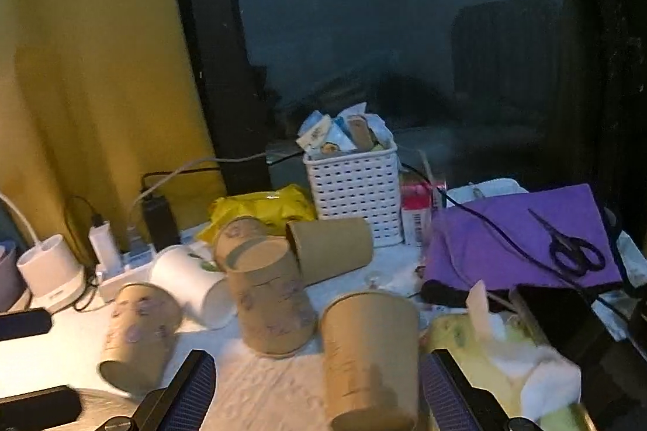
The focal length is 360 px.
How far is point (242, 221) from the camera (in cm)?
38.6
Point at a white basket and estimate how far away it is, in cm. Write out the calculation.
Pixel: (353, 183)
Endpoints: (315, 204), (399, 193)
Apparent size = √((399 − 315)² + (204 − 193)²) = 85 px
Real size ≈ 9.5 cm
Distance from the camera = focal length × real size / apparent size = 360 × 9.5 / 85 = 40.2 cm
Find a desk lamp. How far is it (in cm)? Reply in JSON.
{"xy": [48, 283], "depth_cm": 42.4}
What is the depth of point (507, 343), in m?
0.174
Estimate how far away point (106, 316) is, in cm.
38.7
